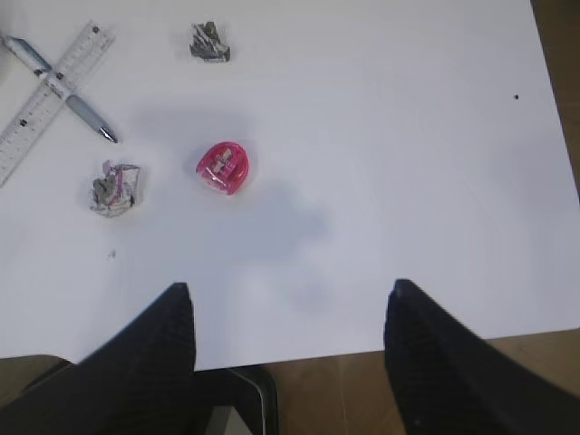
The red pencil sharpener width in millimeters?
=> 40 mm
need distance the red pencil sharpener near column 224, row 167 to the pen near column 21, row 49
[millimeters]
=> 208 mm
